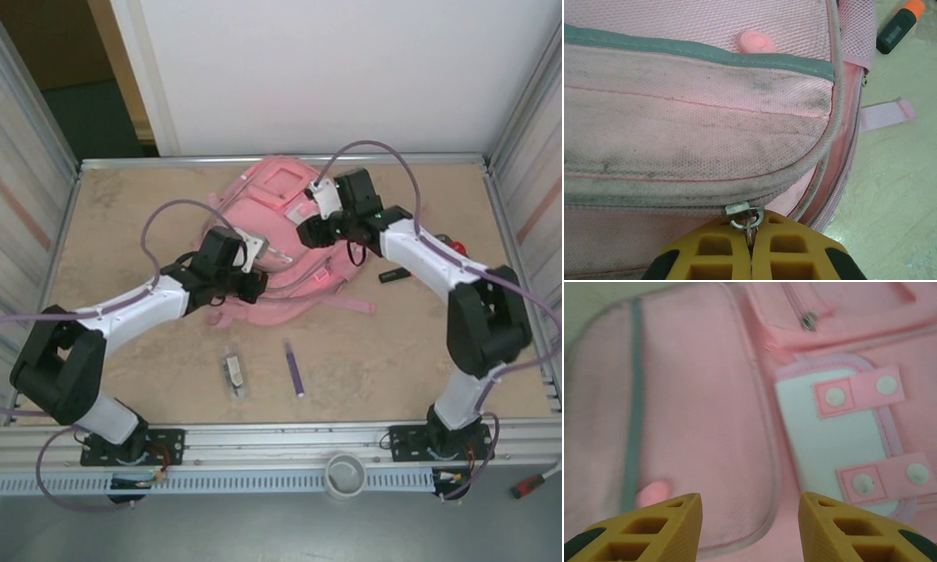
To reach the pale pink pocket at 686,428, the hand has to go left.
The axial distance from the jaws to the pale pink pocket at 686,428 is 7.8 cm.
